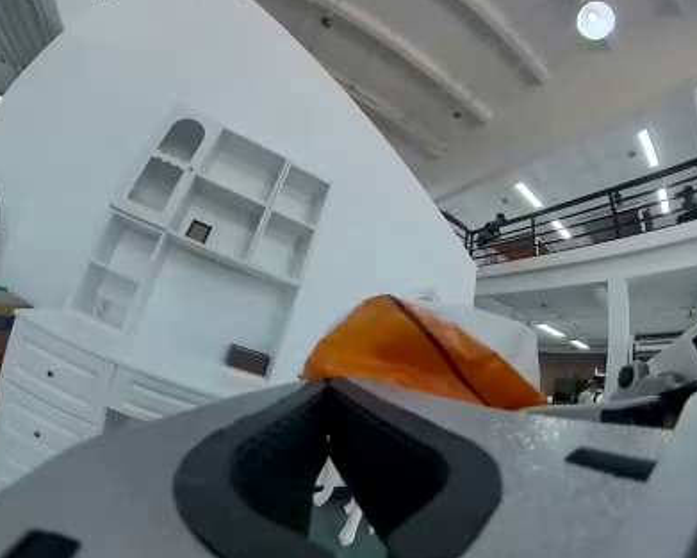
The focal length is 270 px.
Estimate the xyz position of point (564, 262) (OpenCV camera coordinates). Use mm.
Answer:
(3138, -160, 3423)

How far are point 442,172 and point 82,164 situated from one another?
615.1 cm

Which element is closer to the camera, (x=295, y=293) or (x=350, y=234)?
(x=295, y=293)

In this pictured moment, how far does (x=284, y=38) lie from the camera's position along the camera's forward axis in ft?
5.484

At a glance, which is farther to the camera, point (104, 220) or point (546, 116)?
point (546, 116)

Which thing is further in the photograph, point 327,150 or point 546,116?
point 546,116

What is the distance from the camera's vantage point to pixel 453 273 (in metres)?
2.328

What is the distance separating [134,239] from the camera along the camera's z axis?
1.143 meters

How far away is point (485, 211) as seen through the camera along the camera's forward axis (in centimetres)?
607.1

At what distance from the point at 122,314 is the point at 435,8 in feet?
18.042

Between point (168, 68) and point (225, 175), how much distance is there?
90.6 cm

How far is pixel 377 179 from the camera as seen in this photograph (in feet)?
6.446

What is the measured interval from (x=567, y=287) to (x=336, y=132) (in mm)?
3900

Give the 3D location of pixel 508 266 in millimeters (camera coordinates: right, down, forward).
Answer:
(2666, -162, 4201)

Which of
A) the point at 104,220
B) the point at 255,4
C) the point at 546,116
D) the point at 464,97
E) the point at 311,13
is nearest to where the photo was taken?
the point at 104,220

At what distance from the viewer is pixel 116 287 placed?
108.7 centimetres

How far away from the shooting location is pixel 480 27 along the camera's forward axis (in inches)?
122.31

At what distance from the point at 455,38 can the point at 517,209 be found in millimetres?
3755

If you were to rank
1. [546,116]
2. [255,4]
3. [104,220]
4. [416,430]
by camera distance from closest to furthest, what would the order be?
[416,430]
[104,220]
[255,4]
[546,116]

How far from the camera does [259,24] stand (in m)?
1.563

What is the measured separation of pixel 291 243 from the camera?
157.1cm

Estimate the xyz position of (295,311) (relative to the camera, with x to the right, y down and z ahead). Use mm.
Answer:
(-304, 188, 1526)

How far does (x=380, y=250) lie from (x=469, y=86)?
15.386 ft
